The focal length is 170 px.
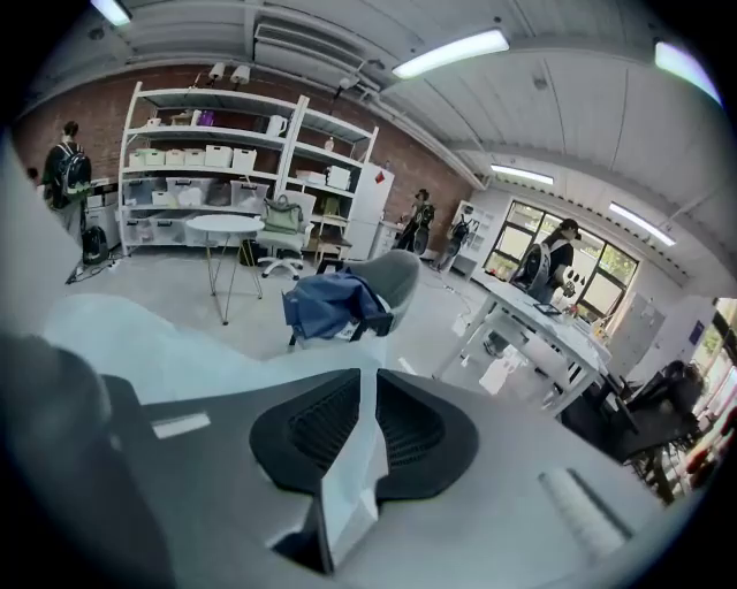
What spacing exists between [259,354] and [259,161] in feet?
8.49

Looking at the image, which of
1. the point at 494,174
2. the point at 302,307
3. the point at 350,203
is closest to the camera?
the point at 302,307

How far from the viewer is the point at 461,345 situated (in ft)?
3.44

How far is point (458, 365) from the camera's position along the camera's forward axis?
1.46 metres

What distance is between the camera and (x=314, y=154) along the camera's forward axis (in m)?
1.93

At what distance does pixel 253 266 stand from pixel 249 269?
112mm

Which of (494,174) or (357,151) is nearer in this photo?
(357,151)

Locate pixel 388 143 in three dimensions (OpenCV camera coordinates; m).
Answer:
(0.410, -2.704, 2.671)

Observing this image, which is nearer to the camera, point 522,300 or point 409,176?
point 522,300

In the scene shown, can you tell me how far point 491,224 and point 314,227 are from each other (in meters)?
4.67

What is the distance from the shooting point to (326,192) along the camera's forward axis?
2.46 metres

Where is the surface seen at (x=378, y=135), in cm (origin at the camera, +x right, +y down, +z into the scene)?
(20.8, -272.9, 250.0)

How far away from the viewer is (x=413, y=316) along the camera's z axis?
1998 millimetres

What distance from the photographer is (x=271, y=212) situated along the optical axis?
5.573 ft

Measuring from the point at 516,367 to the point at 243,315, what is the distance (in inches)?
113.40

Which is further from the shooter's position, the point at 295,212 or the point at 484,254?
the point at 484,254

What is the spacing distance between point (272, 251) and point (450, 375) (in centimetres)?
247.5

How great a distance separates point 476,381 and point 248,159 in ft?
10.73

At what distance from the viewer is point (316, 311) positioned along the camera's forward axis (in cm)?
65.6

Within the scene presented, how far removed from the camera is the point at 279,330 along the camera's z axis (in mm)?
1191

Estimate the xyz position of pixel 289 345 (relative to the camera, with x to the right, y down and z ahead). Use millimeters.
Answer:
(-530, 396, 1111)

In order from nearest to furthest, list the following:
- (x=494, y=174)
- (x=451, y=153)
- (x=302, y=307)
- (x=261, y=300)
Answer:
1. (x=302, y=307)
2. (x=261, y=300)
3. (x=451, y=153)
4. (x=494, y=174)

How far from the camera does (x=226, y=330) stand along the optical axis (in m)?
1.01
